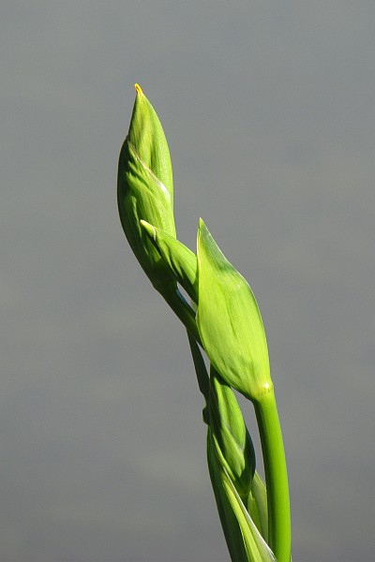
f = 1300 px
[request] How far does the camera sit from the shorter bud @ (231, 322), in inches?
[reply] 17.9 inches
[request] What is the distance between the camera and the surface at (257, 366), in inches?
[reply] 17.9 inches
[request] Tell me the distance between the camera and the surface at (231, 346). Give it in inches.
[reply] 17.8 inches
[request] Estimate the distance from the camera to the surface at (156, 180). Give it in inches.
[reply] 18.0 inches
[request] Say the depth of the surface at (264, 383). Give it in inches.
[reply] 17.9 inches
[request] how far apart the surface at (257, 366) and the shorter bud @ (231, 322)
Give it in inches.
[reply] 0.7 inches
